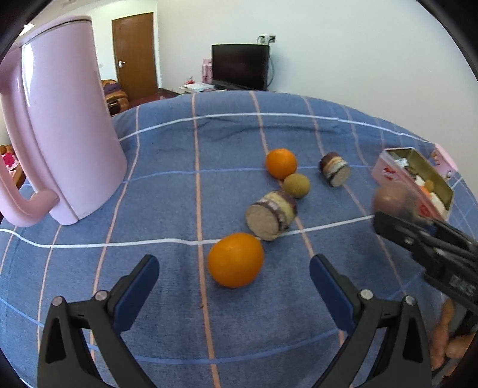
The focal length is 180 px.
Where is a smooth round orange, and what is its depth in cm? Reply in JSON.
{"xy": [234, 260], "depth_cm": 10.7}
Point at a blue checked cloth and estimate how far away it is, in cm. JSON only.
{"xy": [194, 152], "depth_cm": 22.4}
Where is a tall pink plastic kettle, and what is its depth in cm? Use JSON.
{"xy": [85, 150], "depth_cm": 13.1}
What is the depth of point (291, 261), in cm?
13.6
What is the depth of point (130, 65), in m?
2.471
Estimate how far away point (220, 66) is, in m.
1.472
